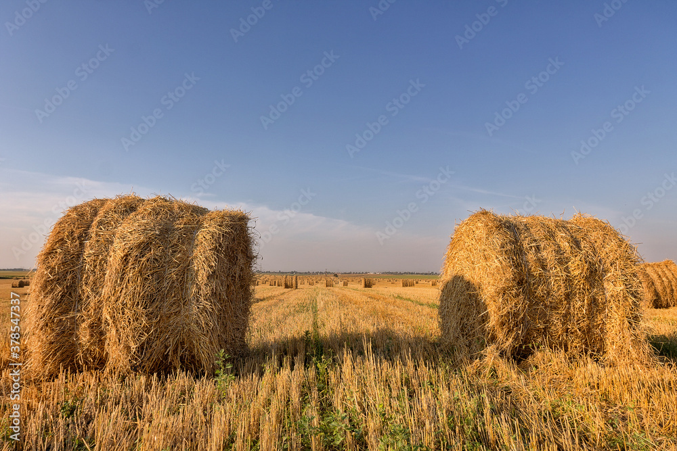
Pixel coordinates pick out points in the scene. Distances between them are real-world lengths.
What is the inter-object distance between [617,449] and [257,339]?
702 centimetres

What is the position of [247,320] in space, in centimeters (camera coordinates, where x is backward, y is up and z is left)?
(-646, -184, 176)

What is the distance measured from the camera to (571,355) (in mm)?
6082

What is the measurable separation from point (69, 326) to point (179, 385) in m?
2.07

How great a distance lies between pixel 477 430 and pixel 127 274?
5164mm

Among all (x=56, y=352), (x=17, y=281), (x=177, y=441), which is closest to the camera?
(x=177, y=441)

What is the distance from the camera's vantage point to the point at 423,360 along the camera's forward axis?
5977 mm

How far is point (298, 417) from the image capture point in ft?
13.1

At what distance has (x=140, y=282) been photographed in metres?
5.12

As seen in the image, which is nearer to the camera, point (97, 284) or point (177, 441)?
point (177, 441)

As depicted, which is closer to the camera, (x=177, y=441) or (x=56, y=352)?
(x=177, y=441)

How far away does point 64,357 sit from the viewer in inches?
207

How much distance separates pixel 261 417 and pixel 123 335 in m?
2.77

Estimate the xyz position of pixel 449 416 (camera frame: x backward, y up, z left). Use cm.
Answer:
(-381, -217, -126)

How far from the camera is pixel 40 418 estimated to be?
3756 mm

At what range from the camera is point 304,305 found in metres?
17.2

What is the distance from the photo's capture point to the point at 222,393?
15.4 ft

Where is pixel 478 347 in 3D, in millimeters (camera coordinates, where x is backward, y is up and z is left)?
(-6121, -2227, -2567)

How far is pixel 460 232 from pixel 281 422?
520 cm

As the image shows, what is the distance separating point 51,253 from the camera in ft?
17.8

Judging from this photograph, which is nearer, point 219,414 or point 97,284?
point 219,414

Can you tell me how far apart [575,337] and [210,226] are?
6.82 metres

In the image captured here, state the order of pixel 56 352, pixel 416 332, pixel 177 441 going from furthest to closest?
pixel 416 332 > pixel 56 352 > pixel 177 441
